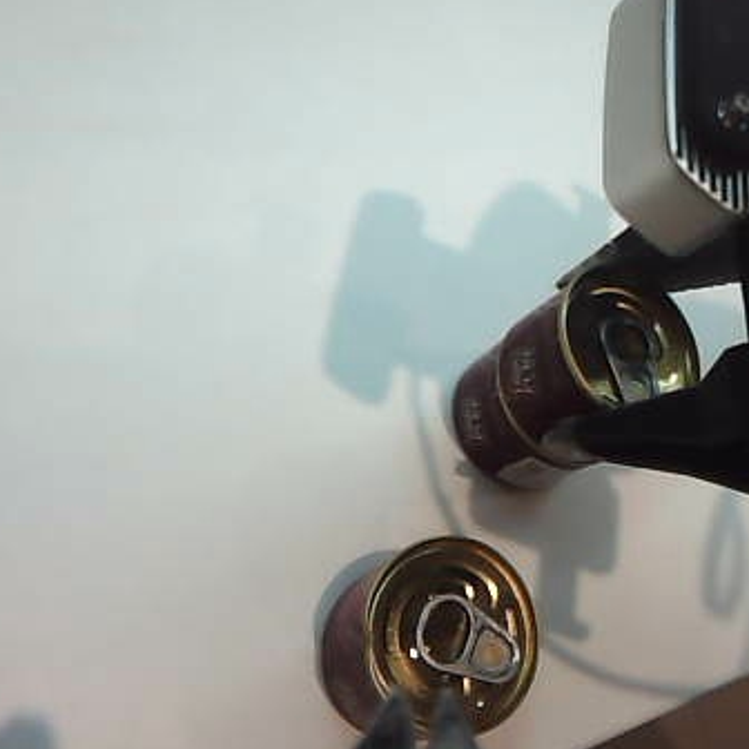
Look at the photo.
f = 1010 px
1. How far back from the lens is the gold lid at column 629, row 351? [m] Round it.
0.30
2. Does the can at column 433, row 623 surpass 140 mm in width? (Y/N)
N.
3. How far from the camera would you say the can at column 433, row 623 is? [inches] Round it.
11
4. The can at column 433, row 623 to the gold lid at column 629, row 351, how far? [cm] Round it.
10
